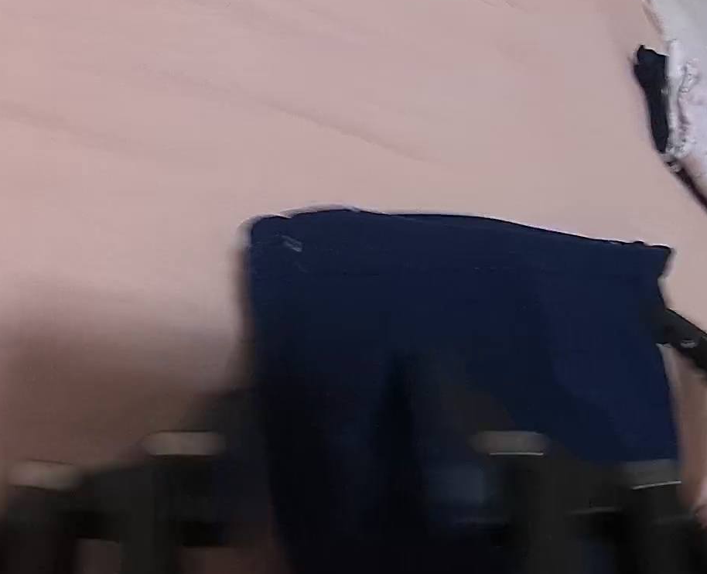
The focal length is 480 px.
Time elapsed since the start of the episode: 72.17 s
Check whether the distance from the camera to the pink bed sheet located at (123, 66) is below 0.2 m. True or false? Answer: true
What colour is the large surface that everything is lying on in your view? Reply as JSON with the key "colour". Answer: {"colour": "pink"}
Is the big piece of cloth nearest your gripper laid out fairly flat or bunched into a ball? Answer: laid out fairly flat
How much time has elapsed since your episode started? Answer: 72.17 seconds have elapsed since the episode started.
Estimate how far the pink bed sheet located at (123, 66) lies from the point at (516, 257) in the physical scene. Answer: 0.165 m
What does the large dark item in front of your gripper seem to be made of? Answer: It seems to be made of fabric.
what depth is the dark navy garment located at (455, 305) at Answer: 0.168 m
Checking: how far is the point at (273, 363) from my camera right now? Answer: 0.135 m
